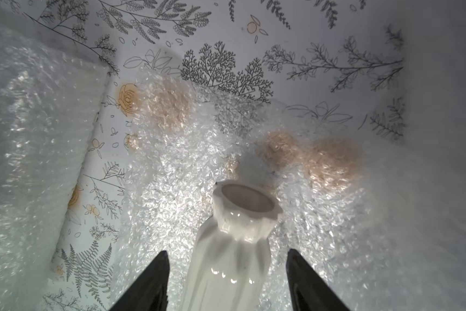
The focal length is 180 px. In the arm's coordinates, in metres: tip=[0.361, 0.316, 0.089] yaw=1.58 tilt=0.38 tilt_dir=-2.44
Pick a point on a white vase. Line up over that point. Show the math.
White vase: at (229, 265)
Where the gripper would land: (235, 236)
Error right in the image ≈ -0.002 m
Error up in the image ≈ -0.015 m
Image right, in the arm's axes = (cos(yaw), sin(yaw)) = (cos(1.58), sin(1.58)) = (-0.009, 1.000)
Image up, in the arm's axes = (-sin(yaw), cos(yaw)) = (-1.000, -0.009)
Move = error right × image right + error up × image up = -0.002 × (-0.009, 1.000) + (-0.015) × (-1.000, -0.009) = (0.015, -0.002) m
Goal = tip + move = (0.361, 0.316) + (0.015, -0.002) = (0.376, 0.314) m
Distance to move = √(0.015² + (-0.002)²) = 0.015 m
Lined up to begin with (within 0.02 m)? 0.015 < 0.02, so yes
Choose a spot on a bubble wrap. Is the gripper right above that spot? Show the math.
Bubble wrap: at (32, 96)
Where the gripper would land: (235, 236)
Error right in the image ≈ -0.143 m
Error up in the image ≈ 0.082 m
Image right, in the arm's axes = (cos(yaw), sin(yaw)) = (cos(1.58), sin(1.58)) = (-0.009, 1.000)
Image up, in the arm's axes = (-sin(yaw), cos(yaw)) = (-1.000, -0.009)
Move = error right × image right + error up × image up = -0.143 × (-0.009, 1.000) + 0.082 × (-1.000, -0.009) = (-0.081, -0.144) m
Goal = tip + move = (0.361, 0.316) + (-0.081, -0.144) = (0.280, 0.172) m
Distance to move = √((-0.081)² + (-0.144)²) = 0.165 m
Lined up (within 0.02 m)? 0.165 ≥ 0.02, so no
